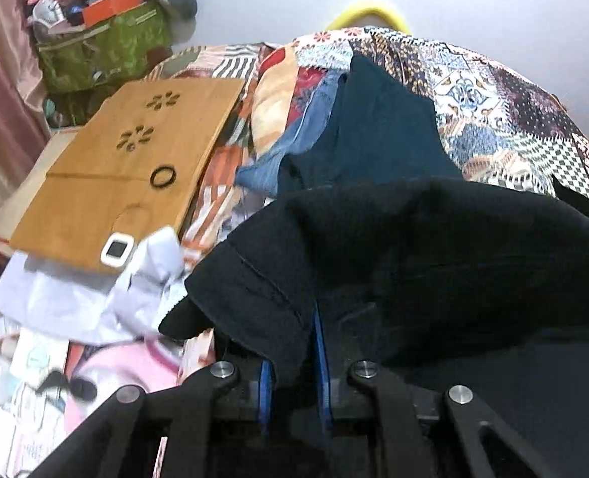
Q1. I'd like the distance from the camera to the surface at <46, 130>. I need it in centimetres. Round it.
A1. 102 cm

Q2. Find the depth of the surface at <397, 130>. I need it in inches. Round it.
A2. 17 in

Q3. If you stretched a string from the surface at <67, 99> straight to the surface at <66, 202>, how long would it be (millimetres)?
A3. 1286 mm

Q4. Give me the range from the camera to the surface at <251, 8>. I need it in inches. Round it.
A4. 46 in

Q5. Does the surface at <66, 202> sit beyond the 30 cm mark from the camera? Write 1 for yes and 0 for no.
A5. 1

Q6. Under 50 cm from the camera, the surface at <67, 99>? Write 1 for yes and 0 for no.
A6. 0

